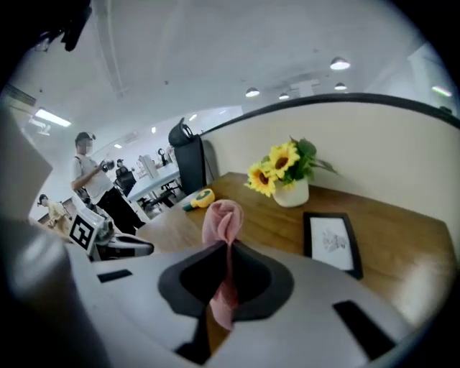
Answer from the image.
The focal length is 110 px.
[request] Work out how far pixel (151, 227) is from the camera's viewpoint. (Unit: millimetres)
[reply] 393 millimetres
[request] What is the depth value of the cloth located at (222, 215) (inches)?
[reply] 5 inches
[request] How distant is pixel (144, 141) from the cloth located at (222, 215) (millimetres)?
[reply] 4600 millimetres
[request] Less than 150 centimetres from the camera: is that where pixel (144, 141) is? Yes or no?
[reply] No
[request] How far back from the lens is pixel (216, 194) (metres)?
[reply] 0.48 metres
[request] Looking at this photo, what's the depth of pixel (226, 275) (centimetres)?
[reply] 10 centimetres
